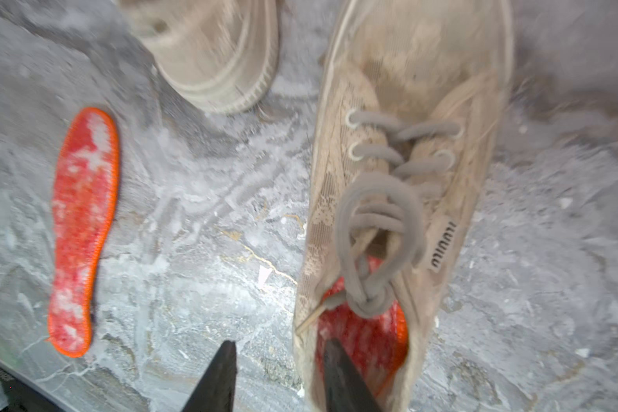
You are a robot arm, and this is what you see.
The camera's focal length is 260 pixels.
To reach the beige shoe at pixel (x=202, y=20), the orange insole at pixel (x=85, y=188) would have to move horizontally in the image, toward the right.
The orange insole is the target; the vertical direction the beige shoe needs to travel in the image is down.
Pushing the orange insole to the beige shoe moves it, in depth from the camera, closer
